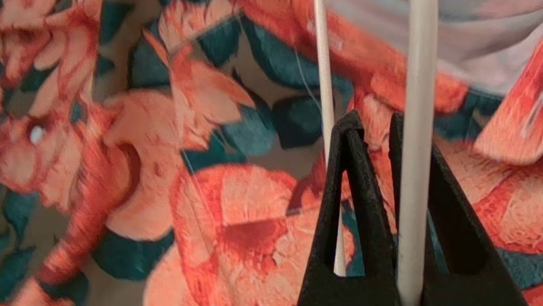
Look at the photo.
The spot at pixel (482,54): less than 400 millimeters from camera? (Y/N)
Y
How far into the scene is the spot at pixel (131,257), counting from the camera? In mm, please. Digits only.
282
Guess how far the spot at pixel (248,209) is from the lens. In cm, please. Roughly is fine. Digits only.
24
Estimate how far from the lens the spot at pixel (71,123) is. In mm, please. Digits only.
376
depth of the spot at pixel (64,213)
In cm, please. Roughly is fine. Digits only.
34
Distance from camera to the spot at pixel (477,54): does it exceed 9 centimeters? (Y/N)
Y
